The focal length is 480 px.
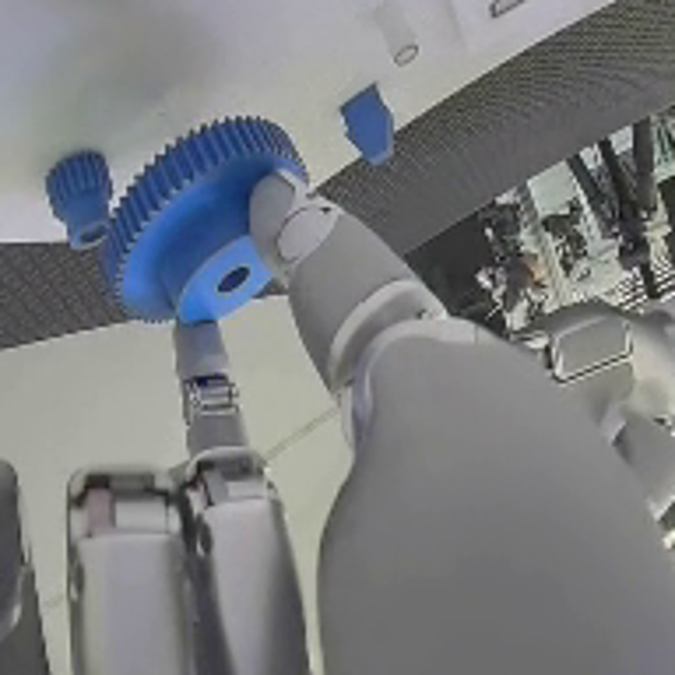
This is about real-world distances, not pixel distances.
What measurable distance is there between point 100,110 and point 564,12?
0.683 feet

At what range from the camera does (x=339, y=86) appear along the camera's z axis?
197 mm

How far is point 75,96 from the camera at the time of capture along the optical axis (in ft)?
0.394

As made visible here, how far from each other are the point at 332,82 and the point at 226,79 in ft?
0.174

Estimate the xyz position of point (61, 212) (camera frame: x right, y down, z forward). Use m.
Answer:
(-0.091, -0.036, 0.142)

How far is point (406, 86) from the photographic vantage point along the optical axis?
0.224 metres

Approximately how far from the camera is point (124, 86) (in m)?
0.130

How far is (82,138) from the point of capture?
0.453ft

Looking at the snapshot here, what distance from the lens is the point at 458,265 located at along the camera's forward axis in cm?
186.6

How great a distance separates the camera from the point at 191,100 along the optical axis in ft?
0.509

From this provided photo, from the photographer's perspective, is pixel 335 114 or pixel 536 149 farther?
pixel 536 149

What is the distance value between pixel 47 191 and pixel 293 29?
0.093 metres

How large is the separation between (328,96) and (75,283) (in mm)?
157

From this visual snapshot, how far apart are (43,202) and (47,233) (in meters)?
0.022

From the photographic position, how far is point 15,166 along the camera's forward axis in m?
0.128

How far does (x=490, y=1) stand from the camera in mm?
170

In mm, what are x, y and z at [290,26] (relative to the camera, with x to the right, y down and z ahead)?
(-15, -82, 146)

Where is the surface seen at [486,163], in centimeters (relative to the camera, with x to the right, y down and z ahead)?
(14.5, -13.8, 44.6)

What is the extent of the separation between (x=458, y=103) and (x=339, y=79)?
0.393 ft
